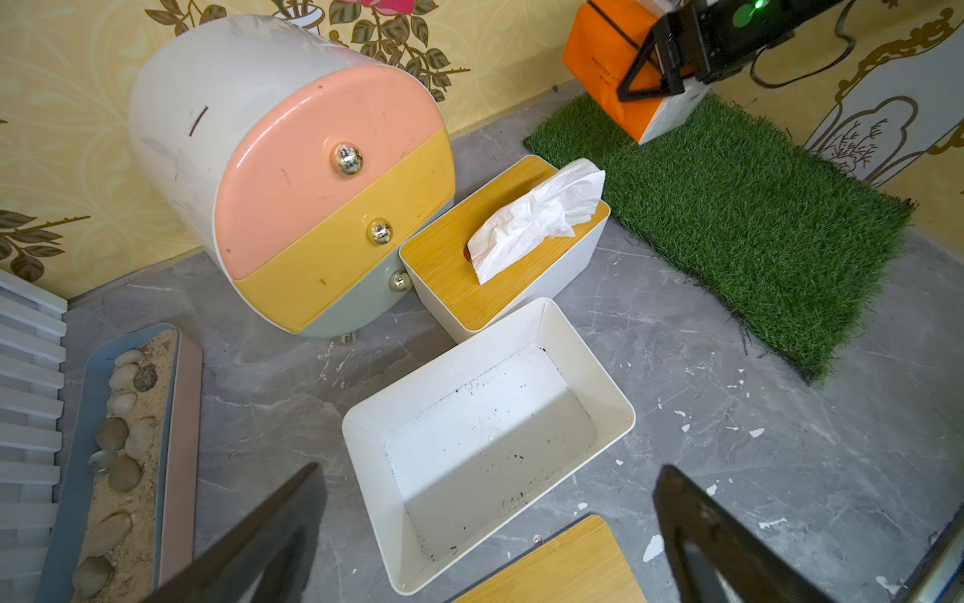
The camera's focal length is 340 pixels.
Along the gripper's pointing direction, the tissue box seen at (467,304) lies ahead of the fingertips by nine inches.
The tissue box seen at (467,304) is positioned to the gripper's left.
